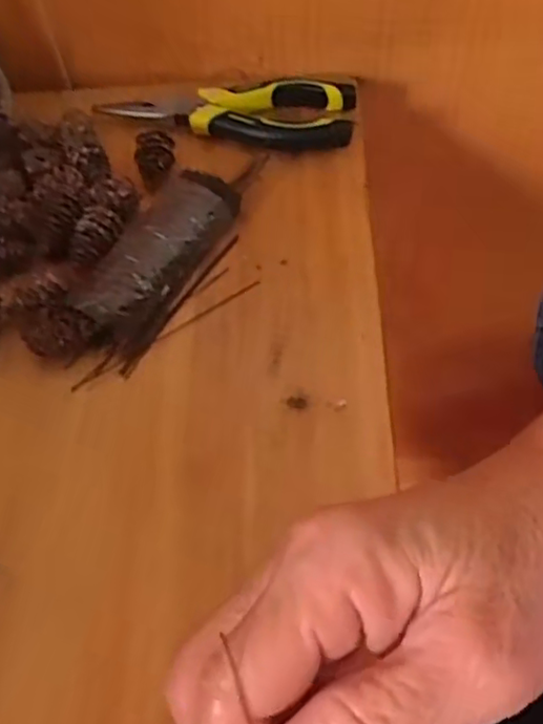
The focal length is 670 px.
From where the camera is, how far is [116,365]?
316 mm

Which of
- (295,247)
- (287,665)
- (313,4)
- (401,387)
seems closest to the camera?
(287,665)

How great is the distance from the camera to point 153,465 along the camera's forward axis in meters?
0.289

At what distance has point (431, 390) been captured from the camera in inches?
30.99

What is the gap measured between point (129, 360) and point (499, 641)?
21.2cm

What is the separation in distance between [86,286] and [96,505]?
0.101 metres

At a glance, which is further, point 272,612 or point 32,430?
point 32,430

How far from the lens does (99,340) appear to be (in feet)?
1.033

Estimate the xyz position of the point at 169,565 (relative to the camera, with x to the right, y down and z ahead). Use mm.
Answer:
(-41, 81, 270)

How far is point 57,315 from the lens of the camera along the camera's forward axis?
310 millimetres

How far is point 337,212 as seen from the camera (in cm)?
36.2

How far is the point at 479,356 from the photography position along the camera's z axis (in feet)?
2.359

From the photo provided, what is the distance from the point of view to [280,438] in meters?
0.295

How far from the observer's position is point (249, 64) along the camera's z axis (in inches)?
17.18

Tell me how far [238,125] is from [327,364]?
0.558 feet

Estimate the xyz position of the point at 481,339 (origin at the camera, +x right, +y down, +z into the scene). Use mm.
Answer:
(214, -23, 691)

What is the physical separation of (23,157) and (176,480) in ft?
0.706

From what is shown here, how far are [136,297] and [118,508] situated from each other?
0.098 meters

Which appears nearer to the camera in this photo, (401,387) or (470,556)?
(470,556)

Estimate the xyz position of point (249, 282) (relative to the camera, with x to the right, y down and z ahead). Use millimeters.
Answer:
(-11, -41, 343)

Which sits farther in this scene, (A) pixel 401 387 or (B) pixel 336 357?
(A) pixel 401 387

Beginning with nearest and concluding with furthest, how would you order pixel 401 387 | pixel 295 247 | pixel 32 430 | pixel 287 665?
pixel 287 665
pixel 32 430
pixel 295 247
pixel 401 387

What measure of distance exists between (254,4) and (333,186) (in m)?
0.135
